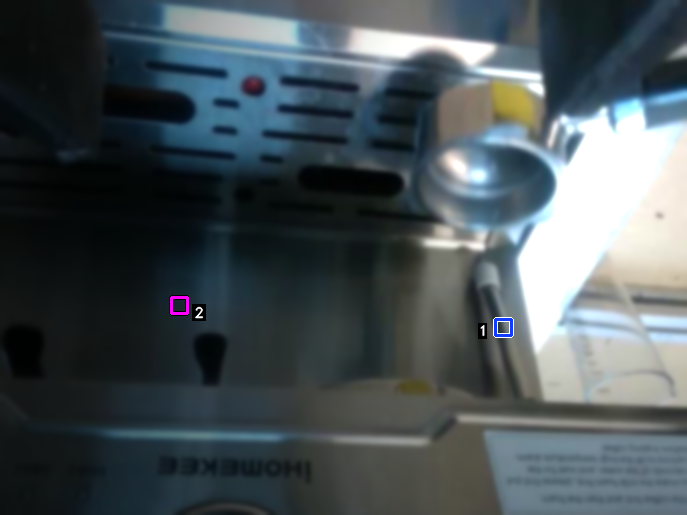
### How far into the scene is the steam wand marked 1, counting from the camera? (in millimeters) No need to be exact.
The camera's distance to the steam wand marked 1 comes out to 368 mm.

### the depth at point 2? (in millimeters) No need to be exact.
The range from the camera to point 2 is 353 mm.

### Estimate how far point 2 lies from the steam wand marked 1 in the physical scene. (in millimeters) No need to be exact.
The straight-line distance between the steam wand marked 1 and point 2 is 165 mm.

